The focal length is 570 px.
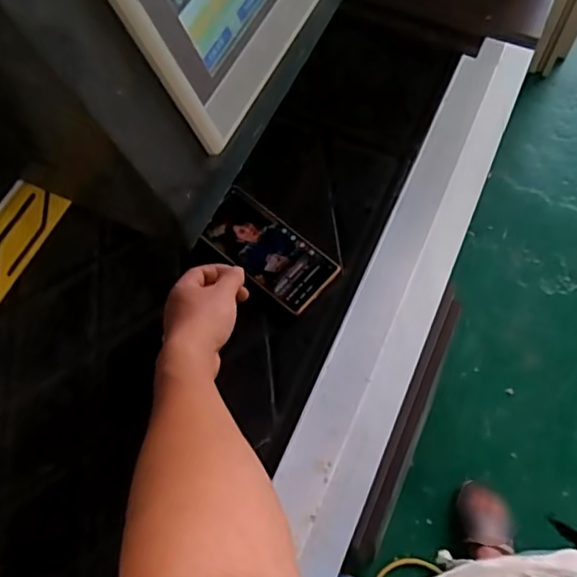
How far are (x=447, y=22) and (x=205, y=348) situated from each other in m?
0.52

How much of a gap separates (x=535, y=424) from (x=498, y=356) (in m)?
0.18

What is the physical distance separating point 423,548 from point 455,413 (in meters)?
0.32

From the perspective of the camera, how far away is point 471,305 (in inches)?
58.32

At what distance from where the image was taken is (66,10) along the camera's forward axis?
0.22m

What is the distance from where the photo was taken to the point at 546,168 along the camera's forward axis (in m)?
1.70

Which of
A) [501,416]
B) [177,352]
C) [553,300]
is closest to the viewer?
[177,352]

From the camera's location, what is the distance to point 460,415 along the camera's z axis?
4.531 ft

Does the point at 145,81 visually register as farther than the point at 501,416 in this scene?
No

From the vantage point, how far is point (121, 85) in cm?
24.7

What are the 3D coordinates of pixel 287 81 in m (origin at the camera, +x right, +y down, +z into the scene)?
(-0.001, -0.129, 0.353)

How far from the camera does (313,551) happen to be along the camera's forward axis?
55.6 cm

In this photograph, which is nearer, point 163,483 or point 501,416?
point 163,483

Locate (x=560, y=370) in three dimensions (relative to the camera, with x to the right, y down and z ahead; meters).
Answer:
(0.676, 0.203, 1.412)

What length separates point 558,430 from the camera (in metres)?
1.35

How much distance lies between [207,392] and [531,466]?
116.5 cm

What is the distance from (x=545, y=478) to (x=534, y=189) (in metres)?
0.82

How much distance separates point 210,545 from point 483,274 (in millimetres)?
1400

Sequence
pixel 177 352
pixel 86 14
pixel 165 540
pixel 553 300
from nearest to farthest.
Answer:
1. pixel 86 14
2. pixel 165 540
3. pixel 177 352
4. pixel 553 300

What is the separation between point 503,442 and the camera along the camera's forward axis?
4.435ft

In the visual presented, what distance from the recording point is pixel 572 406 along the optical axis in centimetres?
137.9

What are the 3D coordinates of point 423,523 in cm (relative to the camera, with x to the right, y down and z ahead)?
(30.7, 53.3, 128.7)
